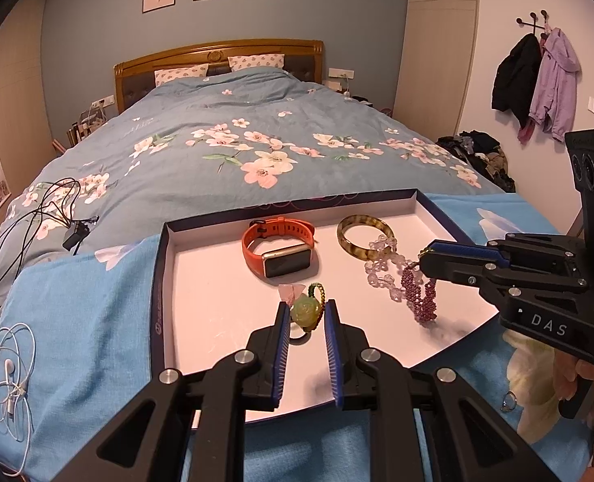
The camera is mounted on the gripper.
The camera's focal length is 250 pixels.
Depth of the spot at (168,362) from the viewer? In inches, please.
Approx. 5.4 inches.

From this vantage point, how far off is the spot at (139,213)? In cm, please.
Approx. 36.7 centimeters.

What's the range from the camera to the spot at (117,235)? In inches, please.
Approx. 13.2 inches.

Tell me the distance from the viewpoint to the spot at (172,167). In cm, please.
Approx. 45.2 centimeters.

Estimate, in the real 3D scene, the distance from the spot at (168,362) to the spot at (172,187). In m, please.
Approx. 0.354 meters.

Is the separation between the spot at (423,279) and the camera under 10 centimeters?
No.

